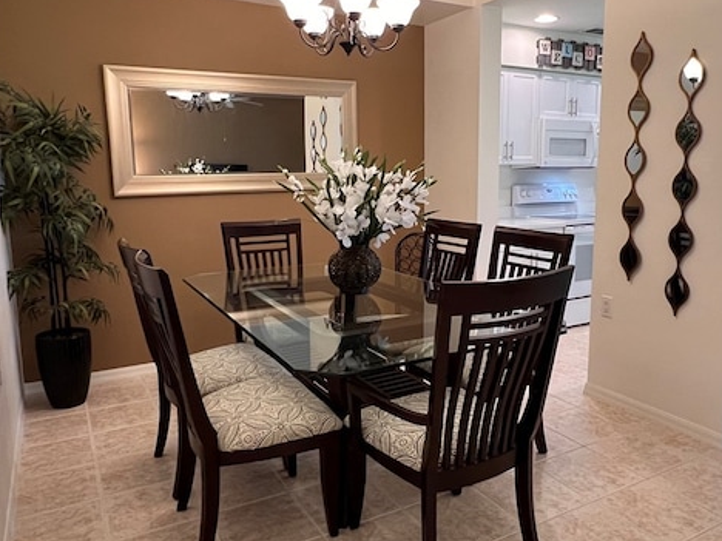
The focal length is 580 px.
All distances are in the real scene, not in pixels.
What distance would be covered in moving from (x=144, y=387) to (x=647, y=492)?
110 inches

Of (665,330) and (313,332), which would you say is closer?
(313,332)

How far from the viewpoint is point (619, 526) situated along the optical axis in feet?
6.98

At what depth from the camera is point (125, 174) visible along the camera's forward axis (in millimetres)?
3602

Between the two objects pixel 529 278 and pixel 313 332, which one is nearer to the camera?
pixel 529 278

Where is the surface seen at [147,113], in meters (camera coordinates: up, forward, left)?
(0.98, 3.61, 1.33)

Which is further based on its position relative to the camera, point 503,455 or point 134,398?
point 134,398

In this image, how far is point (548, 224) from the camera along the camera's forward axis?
4726 mm

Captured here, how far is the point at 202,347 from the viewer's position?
4072 millimetres

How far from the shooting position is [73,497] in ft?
7.93

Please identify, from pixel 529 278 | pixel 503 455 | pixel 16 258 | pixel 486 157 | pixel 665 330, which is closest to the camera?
pixel 529 278

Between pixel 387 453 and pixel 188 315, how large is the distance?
8.15 feet

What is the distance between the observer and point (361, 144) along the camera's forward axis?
170 inches

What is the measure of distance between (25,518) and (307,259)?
2.40 metres

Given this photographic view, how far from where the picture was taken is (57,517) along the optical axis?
89.7 inches

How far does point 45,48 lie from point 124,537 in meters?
2.68

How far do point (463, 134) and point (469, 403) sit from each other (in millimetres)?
2840

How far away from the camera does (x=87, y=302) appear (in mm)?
3251

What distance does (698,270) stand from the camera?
2.68 meters

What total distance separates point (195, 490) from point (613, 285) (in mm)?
2320

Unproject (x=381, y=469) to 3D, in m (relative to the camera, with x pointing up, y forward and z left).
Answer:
(-0.87, 2.57, -0.09)

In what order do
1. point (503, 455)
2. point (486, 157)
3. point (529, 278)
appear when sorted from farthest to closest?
1. point (486, 157)
2. point (503, 455)
3. point (529, 278)

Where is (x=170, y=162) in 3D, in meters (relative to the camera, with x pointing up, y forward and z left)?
(0.70, 3.73, 1.22)
